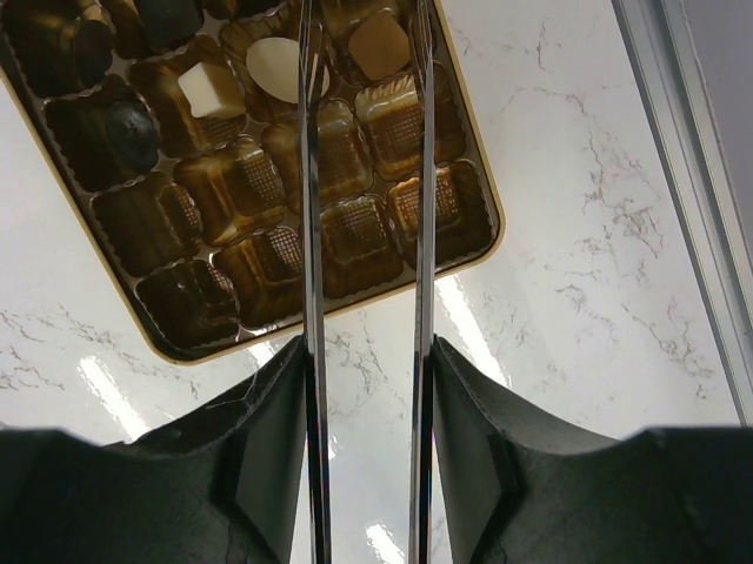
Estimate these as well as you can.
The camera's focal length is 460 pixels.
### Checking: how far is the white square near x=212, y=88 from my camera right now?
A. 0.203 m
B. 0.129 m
A. 0.203 m

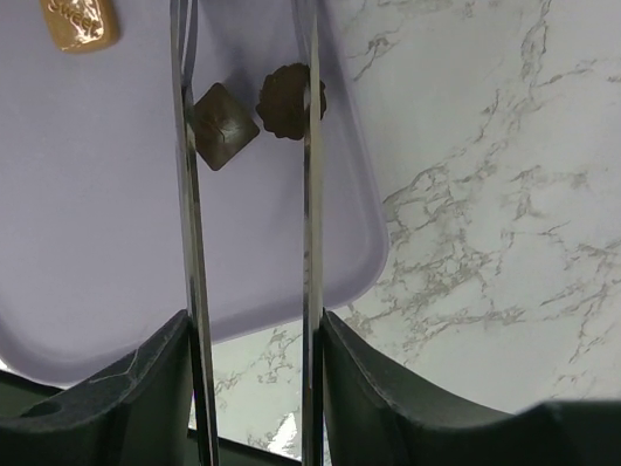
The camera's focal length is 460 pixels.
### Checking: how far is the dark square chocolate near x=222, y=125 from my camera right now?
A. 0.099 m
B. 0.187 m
B. 0.187 m

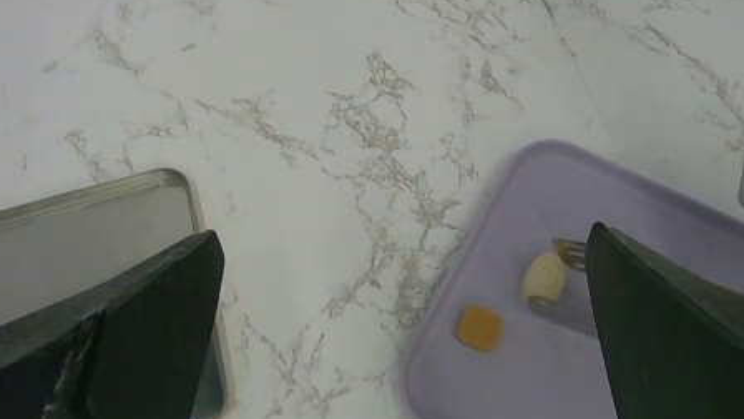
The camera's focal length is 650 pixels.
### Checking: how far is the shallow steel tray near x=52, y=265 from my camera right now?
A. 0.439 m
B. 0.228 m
A. 0.439 m

